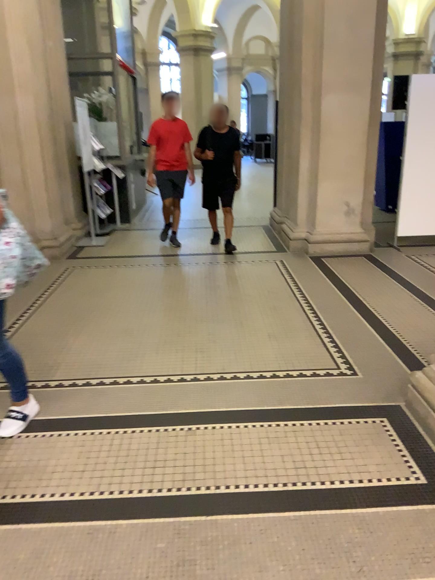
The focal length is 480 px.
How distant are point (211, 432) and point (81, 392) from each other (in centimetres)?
86

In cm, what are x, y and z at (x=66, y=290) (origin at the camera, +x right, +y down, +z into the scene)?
(-143, 6, 459)

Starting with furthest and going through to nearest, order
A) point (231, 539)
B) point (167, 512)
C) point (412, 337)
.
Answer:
point (412, 337)
point (167, 512)
point (231, 539)

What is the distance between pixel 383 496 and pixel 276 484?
43 centimetres

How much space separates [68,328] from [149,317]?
0.63m

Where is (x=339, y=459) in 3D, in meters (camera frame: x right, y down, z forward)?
(0.55, 0.79, 2.16)

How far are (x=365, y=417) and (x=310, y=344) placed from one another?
0.89 meters

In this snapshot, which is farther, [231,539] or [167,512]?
[167,512]

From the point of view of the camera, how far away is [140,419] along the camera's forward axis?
8.22 ft

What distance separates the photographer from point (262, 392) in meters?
2.73

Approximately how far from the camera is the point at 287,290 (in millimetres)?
4406

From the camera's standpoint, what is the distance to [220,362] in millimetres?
3100

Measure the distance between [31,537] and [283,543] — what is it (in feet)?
3.04

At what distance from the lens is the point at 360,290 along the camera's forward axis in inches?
171

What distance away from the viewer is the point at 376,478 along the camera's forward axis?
204 centimetres

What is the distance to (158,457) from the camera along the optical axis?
2201 millimetres

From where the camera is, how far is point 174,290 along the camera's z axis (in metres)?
4.48

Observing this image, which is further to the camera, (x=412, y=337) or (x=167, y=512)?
(x=412, y=337)

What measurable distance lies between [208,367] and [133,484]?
1102mm

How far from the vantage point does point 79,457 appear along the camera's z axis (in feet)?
7.28

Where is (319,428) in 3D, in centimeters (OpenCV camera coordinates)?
(51, 72, 240)

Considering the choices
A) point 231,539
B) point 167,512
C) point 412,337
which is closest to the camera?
point 231,539
